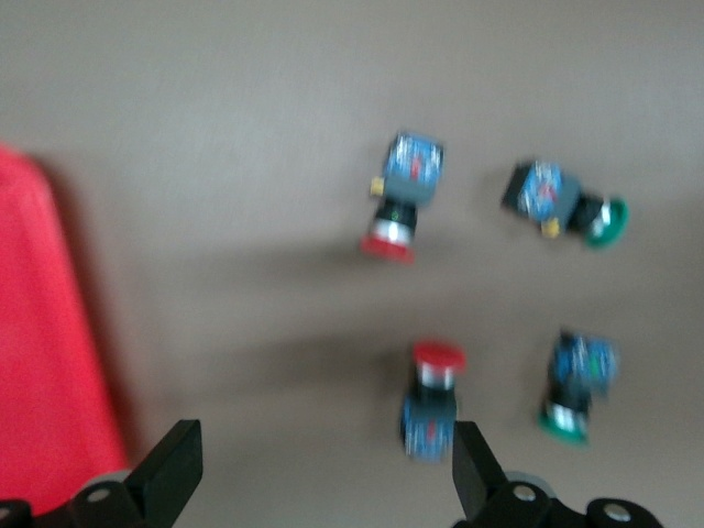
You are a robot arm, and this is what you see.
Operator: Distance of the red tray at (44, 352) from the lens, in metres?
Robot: ~0.28 m.
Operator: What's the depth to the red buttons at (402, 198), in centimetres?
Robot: ~27 cm.
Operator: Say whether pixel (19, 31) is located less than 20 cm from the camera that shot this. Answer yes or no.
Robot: No.
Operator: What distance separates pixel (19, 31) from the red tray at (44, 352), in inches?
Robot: ~8 in.
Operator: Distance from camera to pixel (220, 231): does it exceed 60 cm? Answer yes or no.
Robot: No.
